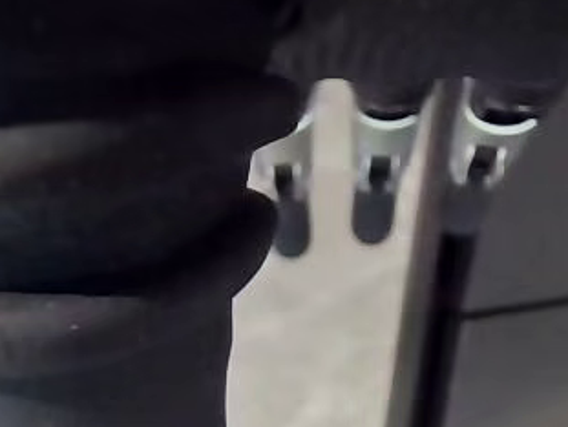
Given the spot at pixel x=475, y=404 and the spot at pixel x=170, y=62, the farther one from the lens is the spot at pixel x=475, y=404.
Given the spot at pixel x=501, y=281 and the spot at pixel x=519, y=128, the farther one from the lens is the spot at pixel x=501, y=281.
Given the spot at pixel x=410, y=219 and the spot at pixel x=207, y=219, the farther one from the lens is the spot at pixel x=410, y=219.
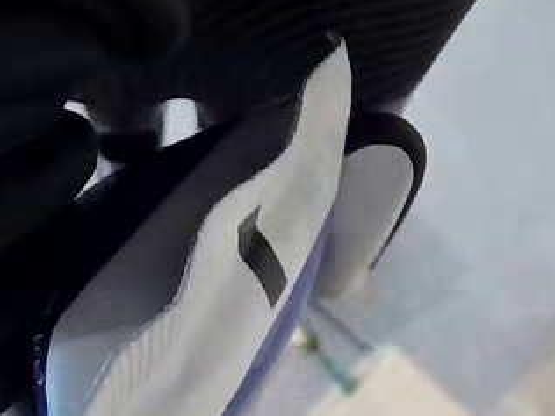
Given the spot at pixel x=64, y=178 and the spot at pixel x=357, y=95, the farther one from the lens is the spot at pixel x=357, y=95.
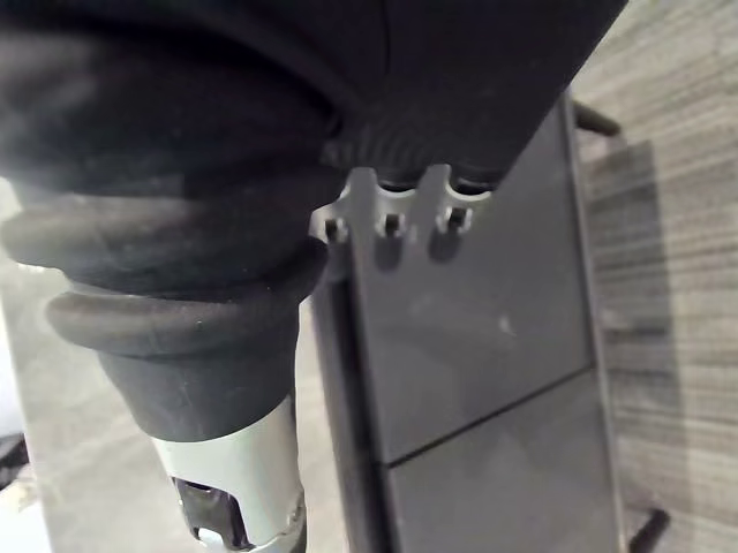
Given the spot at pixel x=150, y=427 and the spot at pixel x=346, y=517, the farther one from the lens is the spot at pixel x=346, y=517.
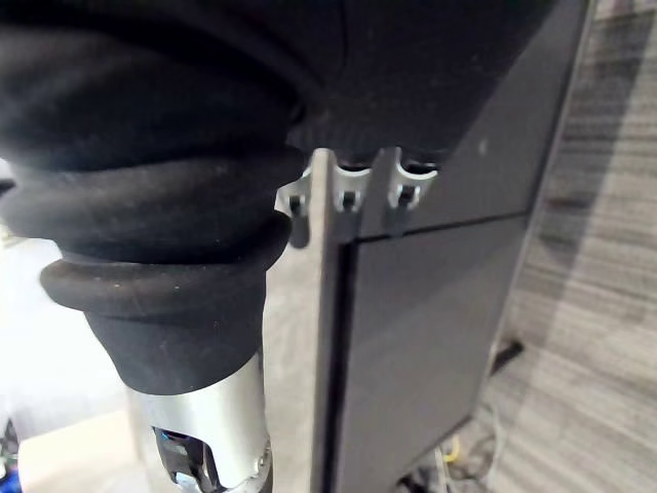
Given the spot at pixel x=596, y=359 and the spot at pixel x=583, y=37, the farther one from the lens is the spot at pixel x=596, y=359.
